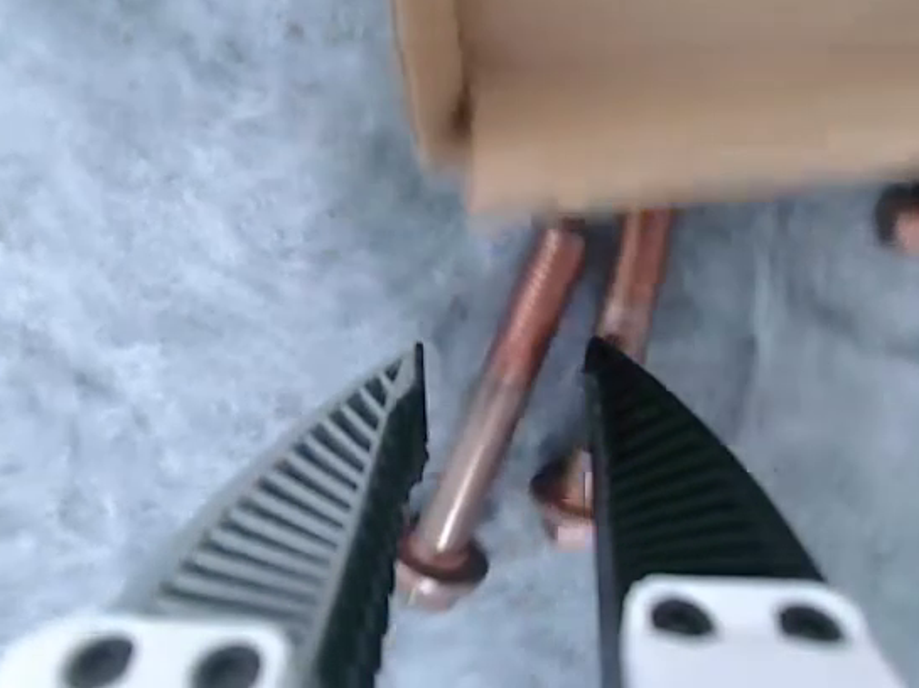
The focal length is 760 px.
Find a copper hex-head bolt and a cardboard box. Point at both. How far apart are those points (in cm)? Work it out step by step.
Copper hex-head bolt: at (442, 565), depth ≈ 13.3 cm
Cardboard box: at (618, 39), depth ≈ 12.3 cm
Gap in the image plane ≈ 9.3 cm
Depth gap = 13.3 − 12.3 = 1.0 cm
Distance = √(gap in the image plane² + depth gap²) = √(9.3² + 1.0²) = 9.4 cm
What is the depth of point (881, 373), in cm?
13.7
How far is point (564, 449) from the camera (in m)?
0.14
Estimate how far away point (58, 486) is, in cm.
15.2
